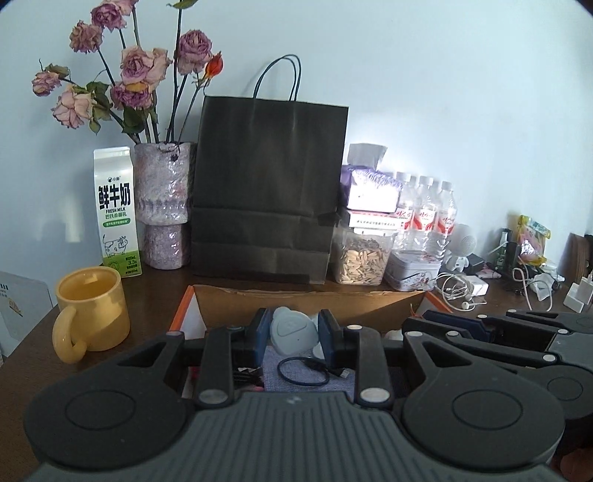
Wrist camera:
Of the spot at (359, 94) and the spot at (108, 368), the more distant from the viewpoint is the spot at (359, 94).
The segment joining the spot at (181, 363) and the spot at (276, 376) has a length of 15 centimetres.
The spot at (276, 376) has a depth from the camera of 22 centimetres.
